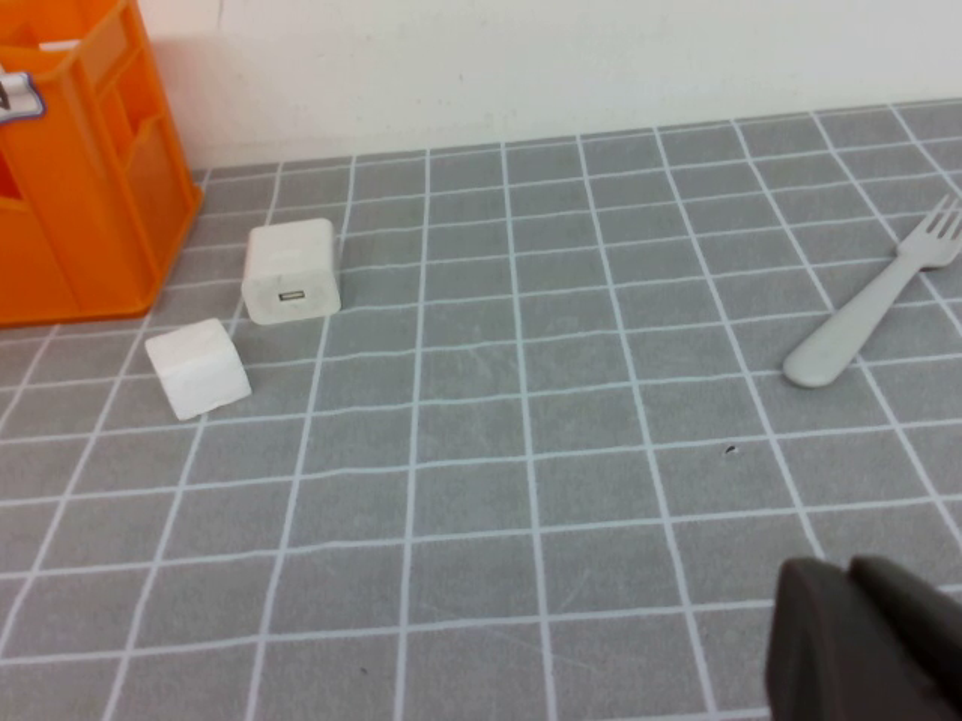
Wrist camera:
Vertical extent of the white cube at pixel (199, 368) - 2.7cm.
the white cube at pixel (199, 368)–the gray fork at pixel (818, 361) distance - 28.2cm.
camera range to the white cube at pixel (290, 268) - 47.3cm.
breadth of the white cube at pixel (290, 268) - 4.7cm.
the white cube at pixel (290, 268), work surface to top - 2.8cm.
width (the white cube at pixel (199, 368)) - 3.6cm.
